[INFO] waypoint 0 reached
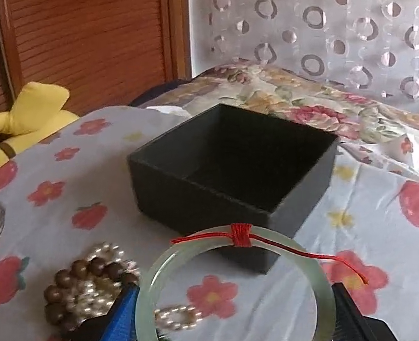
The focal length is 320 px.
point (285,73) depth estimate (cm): 137
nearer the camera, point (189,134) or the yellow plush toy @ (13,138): point (189,134)
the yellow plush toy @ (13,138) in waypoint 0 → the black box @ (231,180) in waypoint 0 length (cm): 59
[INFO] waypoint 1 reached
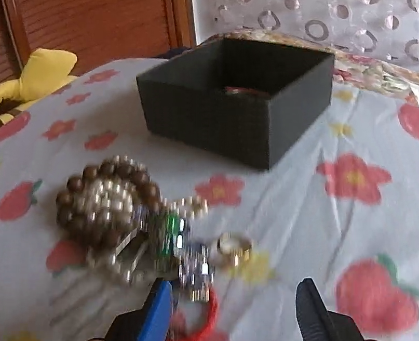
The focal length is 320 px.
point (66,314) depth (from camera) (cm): 15
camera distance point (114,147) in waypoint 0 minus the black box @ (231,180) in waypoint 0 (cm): 8
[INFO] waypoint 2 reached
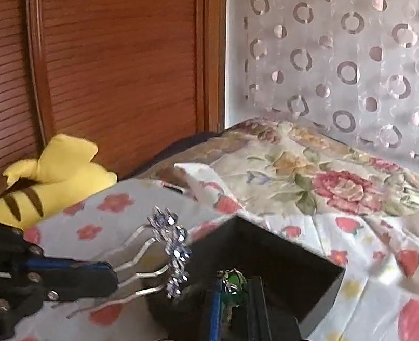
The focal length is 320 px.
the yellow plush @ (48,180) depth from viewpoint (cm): 69
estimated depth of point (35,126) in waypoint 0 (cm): 66
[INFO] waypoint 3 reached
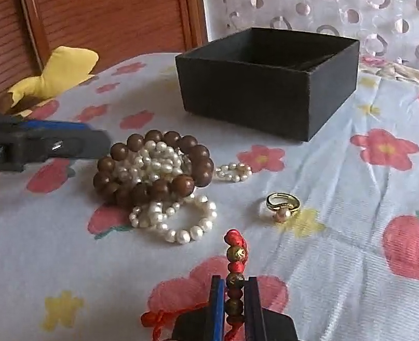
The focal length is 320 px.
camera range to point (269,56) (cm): 34
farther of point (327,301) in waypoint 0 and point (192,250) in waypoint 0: point (192,250) in waypoint 0
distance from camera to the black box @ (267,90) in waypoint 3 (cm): 23
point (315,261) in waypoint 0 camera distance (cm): 11
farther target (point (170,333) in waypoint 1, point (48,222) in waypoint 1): point (48,222) in waypoint 1
